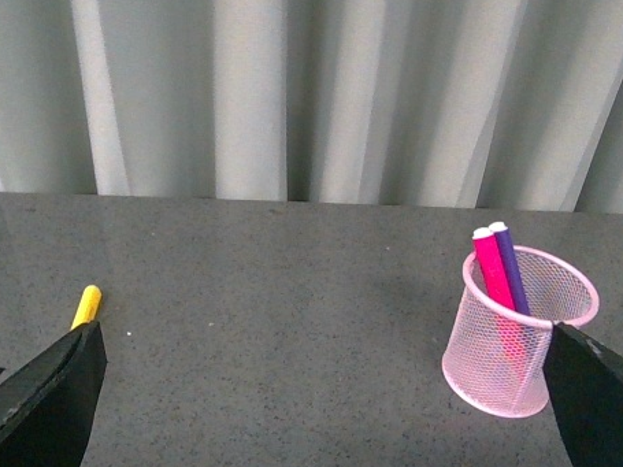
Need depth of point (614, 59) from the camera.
I'd say 59.1 cm.
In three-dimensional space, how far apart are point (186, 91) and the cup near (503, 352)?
43.9 cm or so.
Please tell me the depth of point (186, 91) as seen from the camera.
I'd estimate 62.2 cm.
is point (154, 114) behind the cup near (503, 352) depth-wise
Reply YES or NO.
YES.
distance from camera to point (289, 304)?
50.0 cm.
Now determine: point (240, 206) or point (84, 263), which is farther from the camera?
Point (240, 206) is the more distant one.
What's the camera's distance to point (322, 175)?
Estimated at 66.4 cm.
